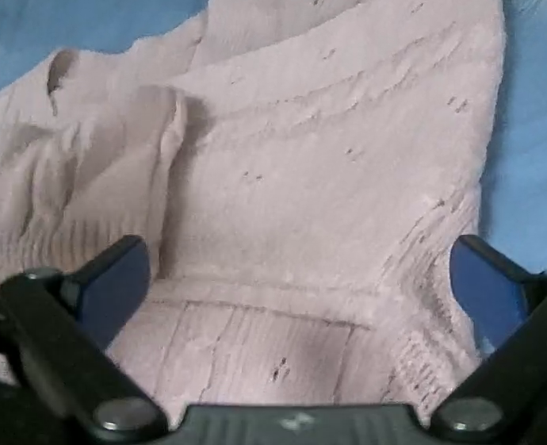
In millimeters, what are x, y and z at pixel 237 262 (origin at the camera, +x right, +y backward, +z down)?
(-14, -232, 16)

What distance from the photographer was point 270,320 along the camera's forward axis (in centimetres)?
21.6

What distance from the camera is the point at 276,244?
8.97 inches

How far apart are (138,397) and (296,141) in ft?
0.65

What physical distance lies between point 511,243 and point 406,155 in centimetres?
5.2

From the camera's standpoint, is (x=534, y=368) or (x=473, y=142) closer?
(x=534, y=368)

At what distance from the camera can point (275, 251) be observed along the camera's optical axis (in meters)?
0.23

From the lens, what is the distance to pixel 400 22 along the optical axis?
0.26 metres

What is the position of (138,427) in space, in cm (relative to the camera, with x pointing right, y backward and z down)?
(-1.5, -6.1, 2.3)

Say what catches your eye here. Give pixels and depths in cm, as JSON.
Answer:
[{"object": "pink knit sweater", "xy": [323, 169], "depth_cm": 23.8}]

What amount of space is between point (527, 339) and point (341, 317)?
12.7 centimetres

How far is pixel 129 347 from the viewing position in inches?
9.30

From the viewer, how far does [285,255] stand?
22.2 cm

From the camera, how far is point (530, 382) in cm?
6.6

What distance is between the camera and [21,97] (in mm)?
409

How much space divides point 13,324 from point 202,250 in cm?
16.2

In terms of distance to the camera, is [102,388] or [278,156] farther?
[278,156]

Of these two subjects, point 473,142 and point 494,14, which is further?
point 494,14
